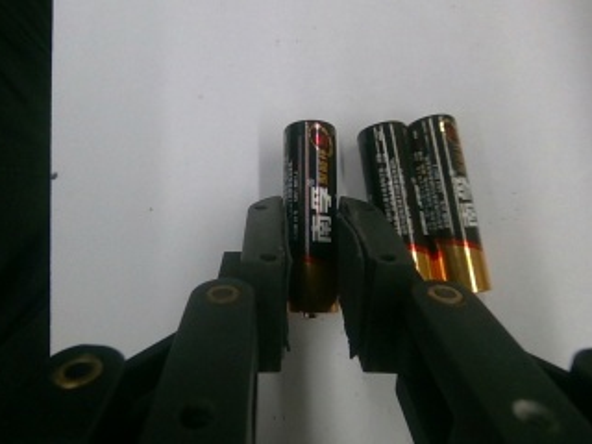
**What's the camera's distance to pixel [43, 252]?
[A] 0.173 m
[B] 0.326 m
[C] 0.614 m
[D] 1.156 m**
A

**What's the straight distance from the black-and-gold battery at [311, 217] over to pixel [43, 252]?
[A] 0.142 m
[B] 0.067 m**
A

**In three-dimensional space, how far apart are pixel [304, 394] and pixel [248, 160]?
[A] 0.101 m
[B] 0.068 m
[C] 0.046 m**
B

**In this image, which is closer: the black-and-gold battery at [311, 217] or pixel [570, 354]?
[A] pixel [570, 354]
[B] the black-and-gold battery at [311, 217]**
B

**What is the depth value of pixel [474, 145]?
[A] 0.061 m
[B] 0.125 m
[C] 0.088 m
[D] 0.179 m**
B

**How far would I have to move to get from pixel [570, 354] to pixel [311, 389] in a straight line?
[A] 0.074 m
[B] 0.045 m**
A

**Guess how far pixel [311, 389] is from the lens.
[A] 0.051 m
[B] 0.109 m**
B

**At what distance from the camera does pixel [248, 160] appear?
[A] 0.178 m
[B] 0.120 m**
B

